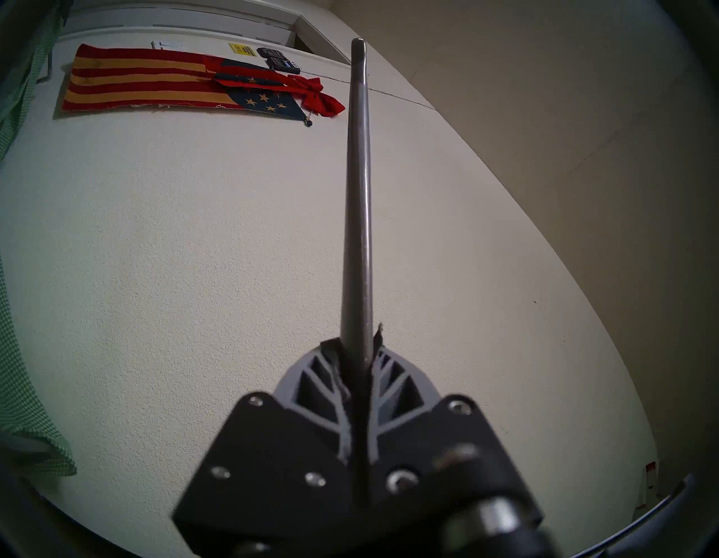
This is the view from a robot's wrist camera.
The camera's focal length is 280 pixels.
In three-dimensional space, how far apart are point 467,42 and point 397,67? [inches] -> I'd say 24.4 inches.
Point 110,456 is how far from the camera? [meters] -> That's 0.267 meters.
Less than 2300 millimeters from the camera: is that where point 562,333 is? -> yes
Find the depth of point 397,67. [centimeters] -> 205.1 centimeters from the camera.
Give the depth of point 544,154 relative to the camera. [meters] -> Looks like 1.510 meters.
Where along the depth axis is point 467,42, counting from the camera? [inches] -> 63.4 inches or so.
